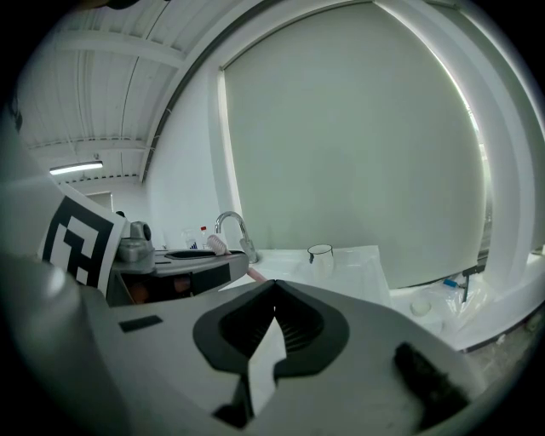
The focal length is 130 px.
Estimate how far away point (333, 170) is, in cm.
56.7
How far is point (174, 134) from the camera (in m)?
1.12
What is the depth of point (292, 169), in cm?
66.6
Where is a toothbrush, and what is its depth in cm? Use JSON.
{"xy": [215, 243], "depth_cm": 13.5}
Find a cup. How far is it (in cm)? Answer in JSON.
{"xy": [320, 255], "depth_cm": 34.4}
